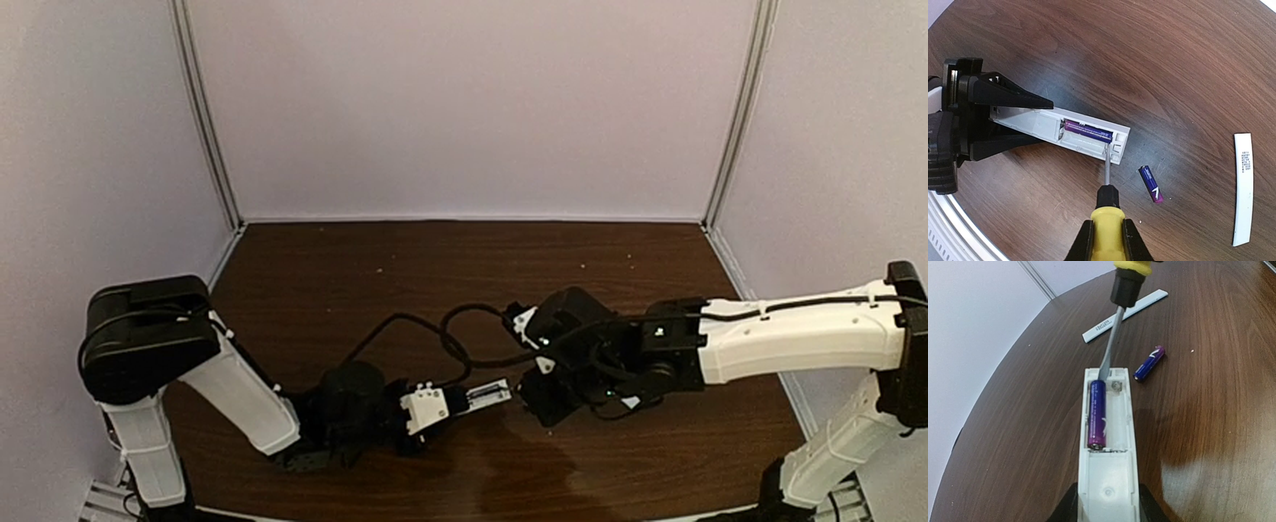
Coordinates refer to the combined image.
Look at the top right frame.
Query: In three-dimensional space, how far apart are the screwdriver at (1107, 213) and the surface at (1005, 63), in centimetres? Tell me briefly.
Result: Close to 25.5 cm.
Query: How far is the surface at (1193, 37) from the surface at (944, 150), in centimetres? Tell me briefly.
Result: It comes to 31.1 cm.
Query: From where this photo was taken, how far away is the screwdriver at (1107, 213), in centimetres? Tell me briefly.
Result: The screwdriver at (1107, 213) sits about 8.8 cm away.
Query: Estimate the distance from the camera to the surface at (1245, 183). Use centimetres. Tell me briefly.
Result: Roughly 18.5 cm from the viewpoint.
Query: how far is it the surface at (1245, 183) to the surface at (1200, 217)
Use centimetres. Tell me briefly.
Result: Close to 7.7 cm.
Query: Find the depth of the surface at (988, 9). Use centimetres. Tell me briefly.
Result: That's 27.3 cm.
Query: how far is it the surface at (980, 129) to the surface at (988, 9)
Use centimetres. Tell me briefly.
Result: It comes to 29.9 cm.
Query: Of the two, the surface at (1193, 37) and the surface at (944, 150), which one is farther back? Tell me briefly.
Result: The surface at (1193, 37) is more distant.
